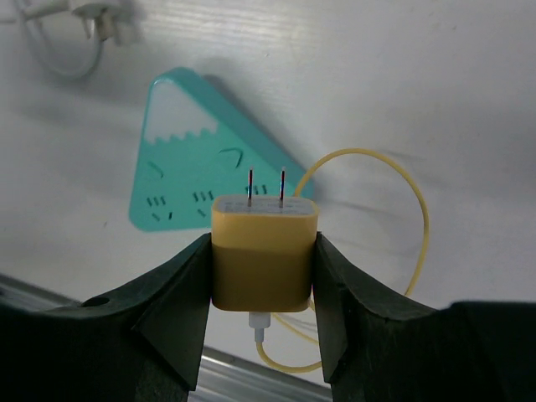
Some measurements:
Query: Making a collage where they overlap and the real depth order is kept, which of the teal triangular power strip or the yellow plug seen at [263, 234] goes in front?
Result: the yellow plug
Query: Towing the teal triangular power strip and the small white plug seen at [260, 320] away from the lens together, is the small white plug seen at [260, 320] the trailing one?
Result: yes
